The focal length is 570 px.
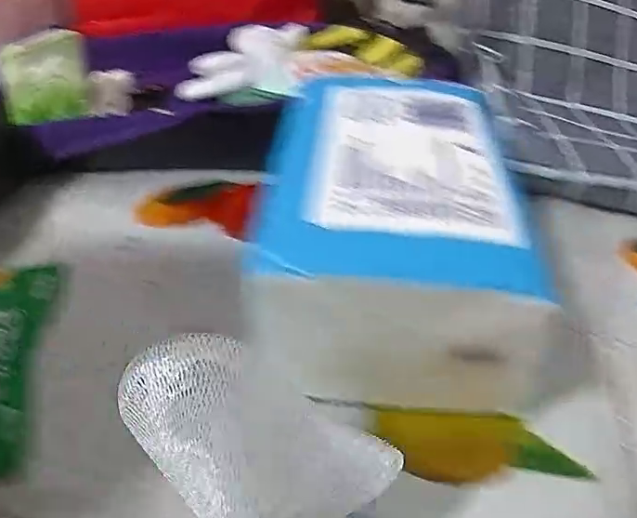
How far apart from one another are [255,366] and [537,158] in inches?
8.51

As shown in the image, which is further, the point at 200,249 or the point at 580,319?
the point at 200,249

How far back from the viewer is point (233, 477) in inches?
4.70

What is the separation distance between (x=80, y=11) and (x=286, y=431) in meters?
0.509

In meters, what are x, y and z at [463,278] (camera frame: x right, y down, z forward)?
(0.039, 0.004, 0.153)

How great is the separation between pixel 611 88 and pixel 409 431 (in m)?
0.338

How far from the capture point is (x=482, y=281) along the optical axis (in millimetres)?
153

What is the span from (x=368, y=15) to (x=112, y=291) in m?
0.370

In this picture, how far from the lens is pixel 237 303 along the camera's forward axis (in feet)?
0.757

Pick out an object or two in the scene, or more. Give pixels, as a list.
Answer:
- mesh bag (242, 428)

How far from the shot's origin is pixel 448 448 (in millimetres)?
172

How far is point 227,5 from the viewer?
469 mm

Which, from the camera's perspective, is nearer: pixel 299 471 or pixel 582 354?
pixel 299 471

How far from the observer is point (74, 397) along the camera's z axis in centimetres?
19.0

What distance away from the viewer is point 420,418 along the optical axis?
18.2 cm

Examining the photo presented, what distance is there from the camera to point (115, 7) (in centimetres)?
48.3

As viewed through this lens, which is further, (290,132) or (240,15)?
(240,15)

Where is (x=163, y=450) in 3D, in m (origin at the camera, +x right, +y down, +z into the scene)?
(-0.038, 0.046, 0.131)
